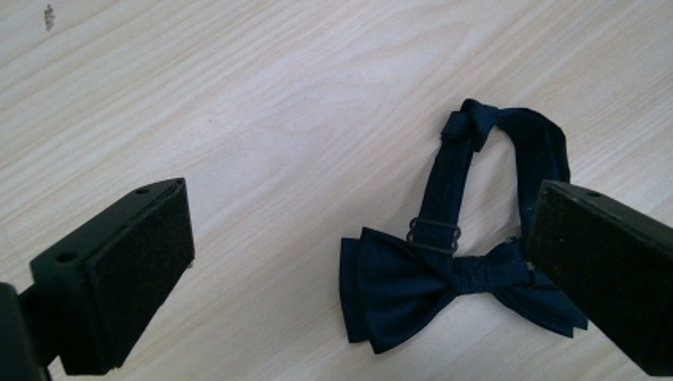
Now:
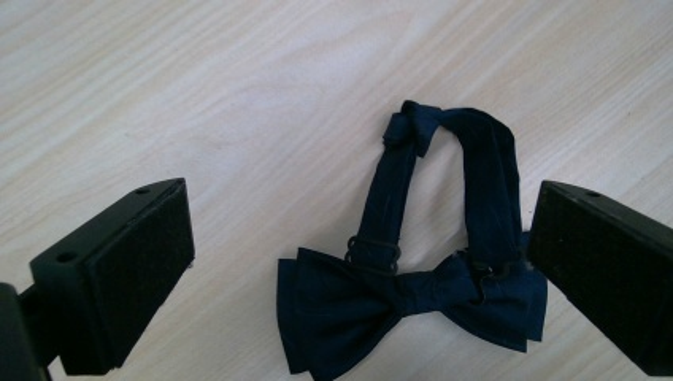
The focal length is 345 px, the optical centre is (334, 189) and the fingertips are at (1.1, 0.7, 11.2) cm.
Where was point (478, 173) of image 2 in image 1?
[531, 168]
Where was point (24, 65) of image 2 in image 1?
[127, 58]
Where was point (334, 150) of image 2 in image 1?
[395, 142]
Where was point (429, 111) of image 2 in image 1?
[487, 110]
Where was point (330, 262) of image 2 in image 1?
[392, 241]
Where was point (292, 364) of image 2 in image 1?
[351, 334]
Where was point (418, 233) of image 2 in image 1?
[471, 222]
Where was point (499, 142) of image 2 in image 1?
[551, 140]
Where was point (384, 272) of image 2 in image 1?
[445, 250]
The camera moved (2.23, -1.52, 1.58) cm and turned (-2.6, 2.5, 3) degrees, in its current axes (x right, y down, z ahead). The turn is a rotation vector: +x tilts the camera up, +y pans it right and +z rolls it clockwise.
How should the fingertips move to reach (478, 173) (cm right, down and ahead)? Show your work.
In image 1: (531, 168)
Lens distortion: small
Corrected for the turn = (531, 168) rotated by (2.6, -2.5, -3) degrees = (511, 143)
Disparity in x = 511 - 478 = 33 px
Pixels from centre = 511 - 334 = 177 px
Depth = (focal length × move right - pixels from centre × move ahead) / disparity = (345 × 2.23 - 177 × 1.58) / 33 = (769.35 - 279.66) / 33 = 489.69 / 33 = 14.8 cm
Right of the camera = (x - centre x) × depth / focal length = (478 - 334) × 14.8 / 345 = 6.2 cm
Down from the camera = (y - centre y) × depth / focal length = (173 - 189) × 14.8 / 345 = -0.7 cm
Offset = (right, down, depth) - fingertips = (6.2, -0.7, 14.8) - (1.1, 0.7, 11.2) = (5.1, -1.4, 3.6) cm
Is that point where the fingertips would close? no
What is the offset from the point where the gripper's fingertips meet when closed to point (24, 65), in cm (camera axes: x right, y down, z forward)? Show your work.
In image 1: (127, 58)
Lens distortion: small
Corrected for the turn = (127, 58) rotated by (2.6, -2.5, -3) degrees = (95, 48)
Disparity in x = 95 - 24 = 71 px
Pixels from centre = 95 - 334 = -239 px
Depth = (focal length × move right - pixels from centre × move ahead) / disparity = (345 × 2.23 - (-239) × 1.58) / 71 = (769.35 - (-377.62)) / 71 = 1146.97 / 71 = 16.2 cm
Right of the camera ≈ -14.7 cm
Down from the camera ≈ -5.9 cm
Offset = (right, down, depth) - fingertips = (-14.7, -5.9, 16.2) - (1.1, 0.7, 11.2) = (-15.8, -6.6, 5.0) cm
Is that point where the fingertips would close? no
